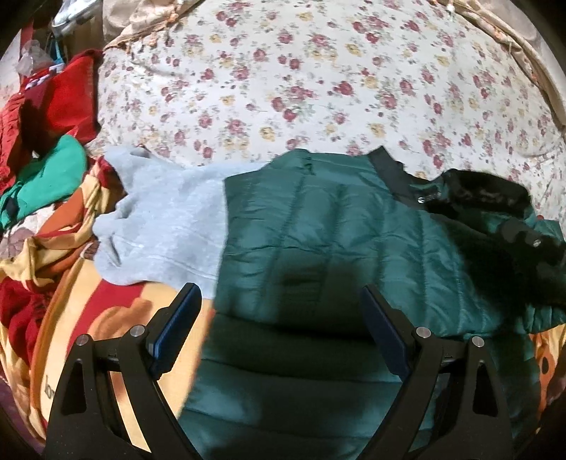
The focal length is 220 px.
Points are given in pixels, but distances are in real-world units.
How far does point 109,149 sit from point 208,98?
0.735 feet

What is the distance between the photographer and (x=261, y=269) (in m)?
0.191

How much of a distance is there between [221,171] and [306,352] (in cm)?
26.3

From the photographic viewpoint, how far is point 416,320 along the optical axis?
152mm

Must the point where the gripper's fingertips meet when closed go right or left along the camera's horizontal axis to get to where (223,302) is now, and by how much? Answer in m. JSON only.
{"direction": "left", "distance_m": 0.050}

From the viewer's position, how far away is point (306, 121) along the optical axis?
0.312 metres

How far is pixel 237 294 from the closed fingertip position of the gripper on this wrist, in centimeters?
6.7

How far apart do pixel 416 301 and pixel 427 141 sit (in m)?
0.277

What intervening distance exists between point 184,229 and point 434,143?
0.405m

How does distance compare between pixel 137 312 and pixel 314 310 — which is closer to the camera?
pixel 314 310

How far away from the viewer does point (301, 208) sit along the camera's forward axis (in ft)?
0.722

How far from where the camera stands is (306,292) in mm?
178

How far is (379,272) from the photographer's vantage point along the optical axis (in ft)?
0.606

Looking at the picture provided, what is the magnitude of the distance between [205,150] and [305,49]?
248 mm

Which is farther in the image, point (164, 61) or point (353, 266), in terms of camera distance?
point (164, 61)

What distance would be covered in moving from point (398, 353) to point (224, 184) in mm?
250

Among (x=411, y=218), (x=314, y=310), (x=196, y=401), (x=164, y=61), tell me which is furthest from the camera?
(x=164, y=61)

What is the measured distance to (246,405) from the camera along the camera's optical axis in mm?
120

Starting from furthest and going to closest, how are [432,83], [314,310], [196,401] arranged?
[432,83] > [314,310] > [196,401]

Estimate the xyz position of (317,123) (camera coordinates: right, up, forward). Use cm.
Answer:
(5.8, 17.1, 31.0)

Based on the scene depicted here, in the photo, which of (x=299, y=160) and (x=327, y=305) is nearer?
(x=327, y=305)

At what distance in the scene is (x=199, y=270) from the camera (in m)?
0.226

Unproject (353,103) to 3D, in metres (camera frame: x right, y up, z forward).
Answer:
(0.117, 0.205, 0.291)

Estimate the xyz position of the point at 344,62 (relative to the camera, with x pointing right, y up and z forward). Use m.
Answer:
(0.106, 0.279, 0.268)

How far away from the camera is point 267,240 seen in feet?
0.672

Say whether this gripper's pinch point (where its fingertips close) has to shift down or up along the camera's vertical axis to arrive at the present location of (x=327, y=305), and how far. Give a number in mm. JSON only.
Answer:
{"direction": "down", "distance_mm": 26}

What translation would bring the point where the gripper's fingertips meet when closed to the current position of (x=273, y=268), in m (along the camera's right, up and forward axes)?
(-0.006, 0.003, 0.061)
